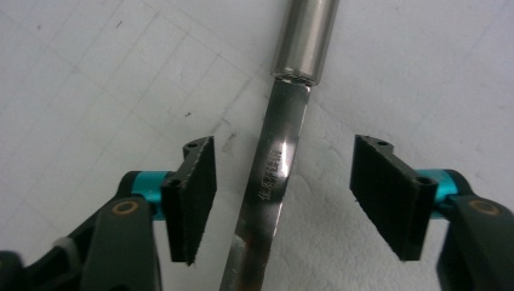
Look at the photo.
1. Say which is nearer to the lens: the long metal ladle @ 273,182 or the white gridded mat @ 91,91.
long metal ladle
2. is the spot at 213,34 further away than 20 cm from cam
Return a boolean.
False
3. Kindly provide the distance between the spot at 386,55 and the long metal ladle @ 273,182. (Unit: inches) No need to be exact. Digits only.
3
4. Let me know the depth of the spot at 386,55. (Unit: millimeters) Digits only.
120
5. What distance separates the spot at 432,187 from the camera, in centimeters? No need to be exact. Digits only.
6
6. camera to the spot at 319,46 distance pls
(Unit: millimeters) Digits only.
111
